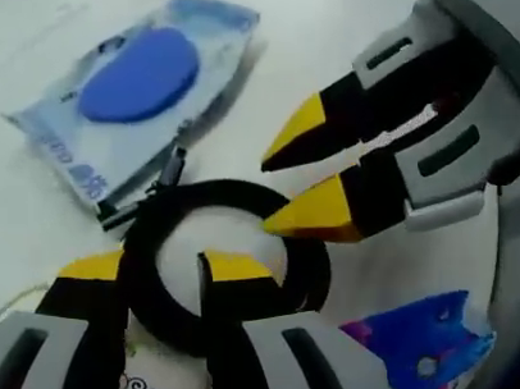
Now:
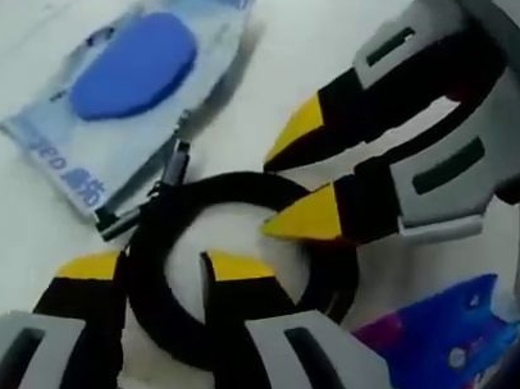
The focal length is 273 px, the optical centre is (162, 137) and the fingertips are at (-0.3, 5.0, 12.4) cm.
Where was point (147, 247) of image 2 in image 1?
[142, 241]
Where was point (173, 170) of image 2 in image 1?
[169, 173]
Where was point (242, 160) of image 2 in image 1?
[233, 168]
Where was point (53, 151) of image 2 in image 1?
[61, 147]
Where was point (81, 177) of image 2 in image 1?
[86, 172]
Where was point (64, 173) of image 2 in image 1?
[71, 167]
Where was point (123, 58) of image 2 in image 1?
[132, 67]
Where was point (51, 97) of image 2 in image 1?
[62, 97]
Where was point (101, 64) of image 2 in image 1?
[110, 71]
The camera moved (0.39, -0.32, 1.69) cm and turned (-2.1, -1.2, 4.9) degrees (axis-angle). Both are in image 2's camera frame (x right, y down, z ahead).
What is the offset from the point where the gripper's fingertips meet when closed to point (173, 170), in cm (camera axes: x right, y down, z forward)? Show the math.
Same point in image 1: (169, 173)
Lens distortion: small
Without the rotation = (169, 173) rotated by (2.1, 1.2, -4.9) degrees = (177, 162)
Disparity in y = 162 - 170 = -8 px, too small to triangulate
Estimated depth ≈ 13.2 cm
Right of the camera = (x - centre x) × depth / focal length = (173 - 162) × 13.2 / 273 = 0.5 cm
Down from the camera = (y - centre y) × depth / focal length = (170 - 137) × 13.2 / 273 = 1.6 cm
From the fingertips = (right, down, depth) - fingertips = (0.5, 1.6, 13.2) - (-0.3, 5.0, 12.4) = (0.8, -3.4, 0.8) cm
Is that point where the fingertips would close? no
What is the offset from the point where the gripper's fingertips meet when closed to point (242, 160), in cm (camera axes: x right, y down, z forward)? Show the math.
Same point in image 1: (233, 168)
Lens distortion: small
Without the rotation = (233, 168) rotated by (2.1, 1.2, -4.9) degrees = (241, 152)
Disparity in y = 152 - 160 = -8 px, too small to triangulate
Estimated depth ≈ 14.7 cm
Right of the camera ≈ 4.5 cm
Down from the camera ≈ 1.3 cm
From the fingertips = (right, down, depth) - fingertips = (4.5, 1.3, 14.7) - (-0.3, 5.0, 12.4) = (4.8, -3.7, 2.3) cm
Is that point where the fingertips would close? no
